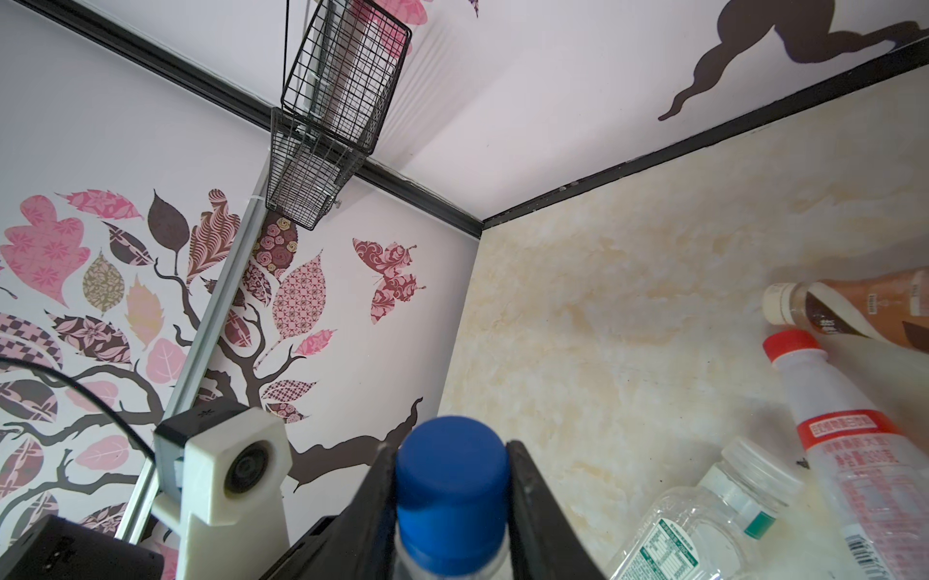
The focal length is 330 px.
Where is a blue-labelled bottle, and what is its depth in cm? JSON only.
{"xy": [453, 462], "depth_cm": 8.1}
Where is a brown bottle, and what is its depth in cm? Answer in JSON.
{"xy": [814, 309], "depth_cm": 23.3}
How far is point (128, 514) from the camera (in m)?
0.472
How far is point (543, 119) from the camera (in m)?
0.471
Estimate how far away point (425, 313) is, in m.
0.754
